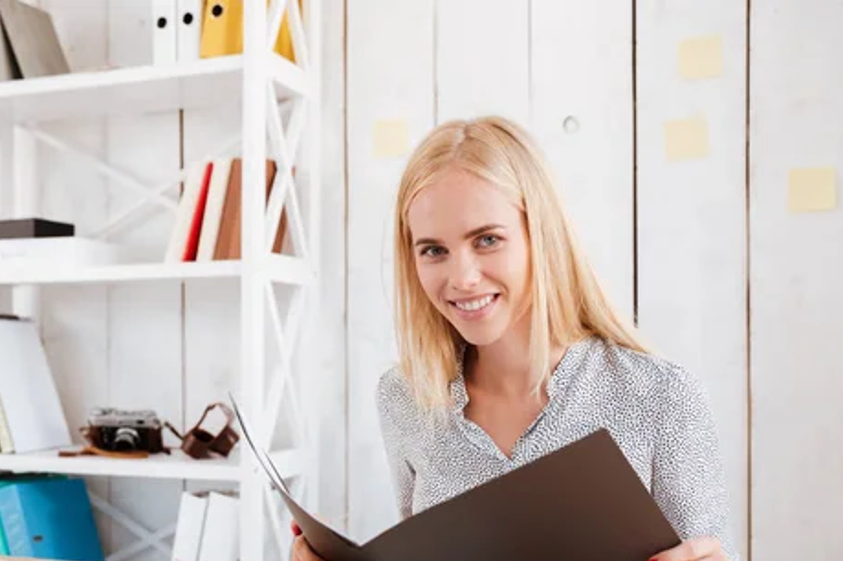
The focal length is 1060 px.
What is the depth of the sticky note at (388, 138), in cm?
237.1
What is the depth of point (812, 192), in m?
2.027
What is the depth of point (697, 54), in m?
2.104
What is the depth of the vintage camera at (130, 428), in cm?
240.2
